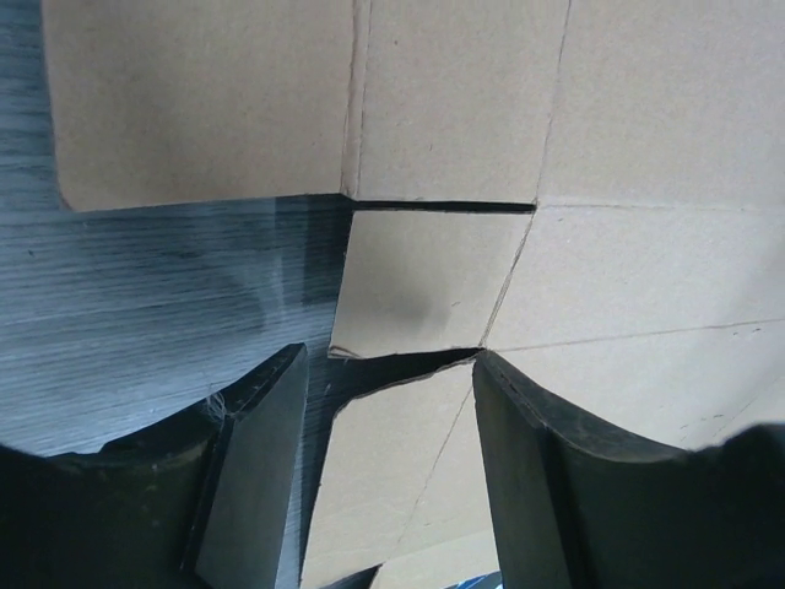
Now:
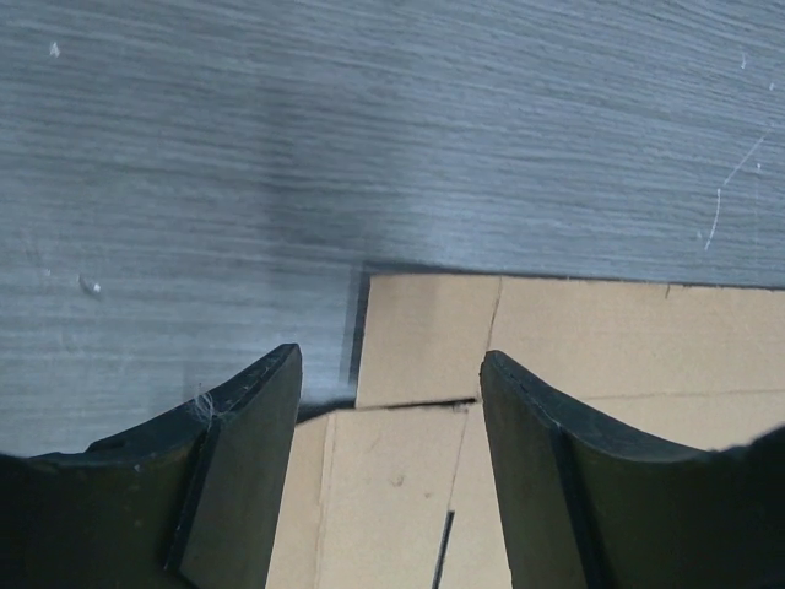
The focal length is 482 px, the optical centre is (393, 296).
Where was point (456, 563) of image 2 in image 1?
out of view
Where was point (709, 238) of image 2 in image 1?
out of view
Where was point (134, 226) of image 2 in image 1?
out of view
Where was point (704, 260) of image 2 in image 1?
out of view
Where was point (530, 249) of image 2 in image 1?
out of view
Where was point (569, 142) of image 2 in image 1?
out of view
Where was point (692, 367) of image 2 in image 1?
out of view
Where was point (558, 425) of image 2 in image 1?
on the gripper
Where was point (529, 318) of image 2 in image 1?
out of view
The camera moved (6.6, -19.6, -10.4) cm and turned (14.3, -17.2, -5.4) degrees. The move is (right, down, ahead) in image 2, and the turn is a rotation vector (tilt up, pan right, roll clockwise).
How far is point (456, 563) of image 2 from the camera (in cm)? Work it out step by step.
In image 1: out of view, so can't triangulate
Depth by eye ≈ 25.3 cm
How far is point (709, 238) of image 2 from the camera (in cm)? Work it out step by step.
In image 1: out of view, so can't triangulate
Depth by eye ≈ 23.0 cm
